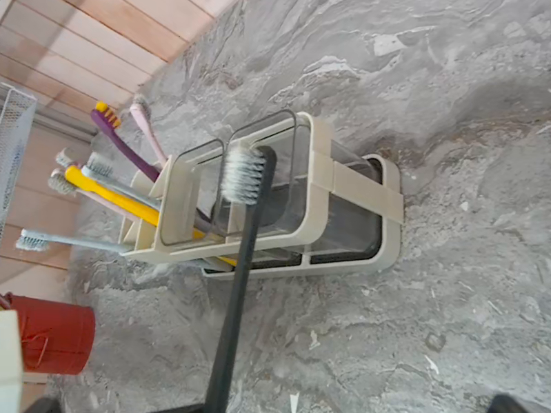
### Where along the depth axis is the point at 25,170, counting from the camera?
Roughly 87.2 centimetres.

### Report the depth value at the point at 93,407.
Roughly 65.0 centimetres.

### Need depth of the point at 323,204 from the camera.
Roughly 29.6 centimetres.

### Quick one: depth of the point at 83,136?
Roughly 95.8 centimetres.

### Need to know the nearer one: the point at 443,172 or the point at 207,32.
The point at 443,172.

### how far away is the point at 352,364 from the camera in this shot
Roughly 35.9 centimetres.

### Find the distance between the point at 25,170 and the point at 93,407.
Roughly 44.7 centimetres.

